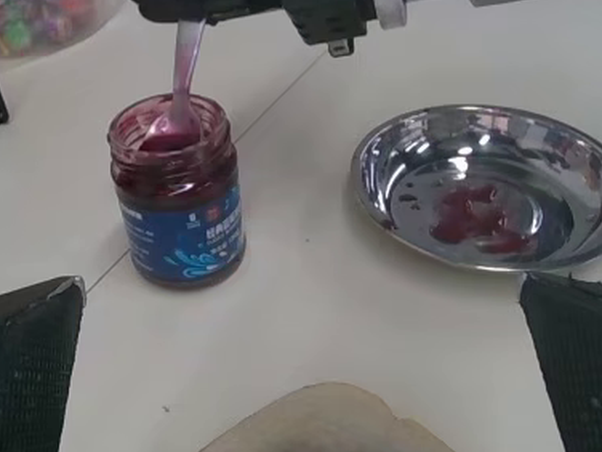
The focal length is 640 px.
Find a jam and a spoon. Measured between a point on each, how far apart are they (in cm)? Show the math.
Jam: pixel (178, 194), depth ≈ 27.2 cm
Spoon: pixel (175, 130), depth ≈ 27.4 cm
Gap across the image ≈ 2.8 cm
Depth gap = 27.4 - 27.2 = 0.2 cm
Total distance = √(gap across the image² + depth gap²) = √(2.8² + 0.2²) = 2.8 cm
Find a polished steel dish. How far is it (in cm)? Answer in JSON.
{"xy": [481, 186], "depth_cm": 34.6}
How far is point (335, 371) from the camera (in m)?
0.268
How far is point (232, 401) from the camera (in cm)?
26.1
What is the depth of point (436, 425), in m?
0.245
